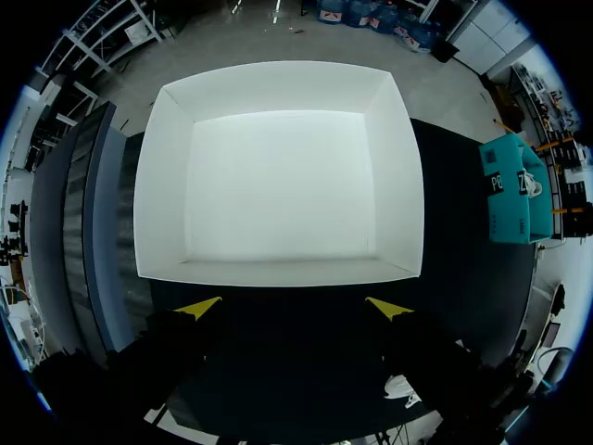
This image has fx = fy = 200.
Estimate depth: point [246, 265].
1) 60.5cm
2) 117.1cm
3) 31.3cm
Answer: 3)
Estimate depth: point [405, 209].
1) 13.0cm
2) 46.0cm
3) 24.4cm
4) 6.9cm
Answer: 3)
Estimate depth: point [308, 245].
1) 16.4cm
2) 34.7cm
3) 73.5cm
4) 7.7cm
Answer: 2)
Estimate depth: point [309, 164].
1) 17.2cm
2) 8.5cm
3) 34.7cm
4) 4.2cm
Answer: 3)
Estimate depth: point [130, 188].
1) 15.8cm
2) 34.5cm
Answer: 2)
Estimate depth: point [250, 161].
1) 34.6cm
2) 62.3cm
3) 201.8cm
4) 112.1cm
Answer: 1)
